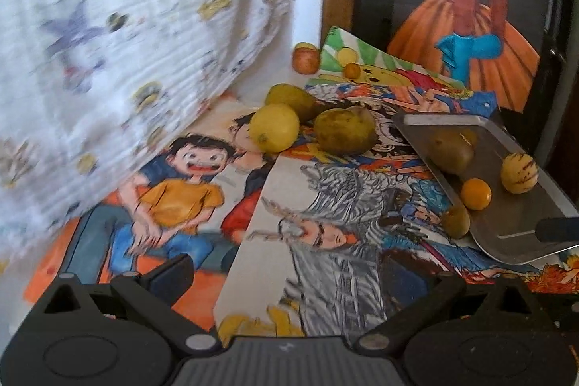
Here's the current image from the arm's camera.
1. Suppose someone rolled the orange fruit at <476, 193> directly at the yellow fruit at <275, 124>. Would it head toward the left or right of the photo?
left
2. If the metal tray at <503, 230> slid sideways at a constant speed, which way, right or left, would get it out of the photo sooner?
right
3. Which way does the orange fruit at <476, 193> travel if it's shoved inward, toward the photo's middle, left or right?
left
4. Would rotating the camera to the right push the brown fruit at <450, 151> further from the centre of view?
no
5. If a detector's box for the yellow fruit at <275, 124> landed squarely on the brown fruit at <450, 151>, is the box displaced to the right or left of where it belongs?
right
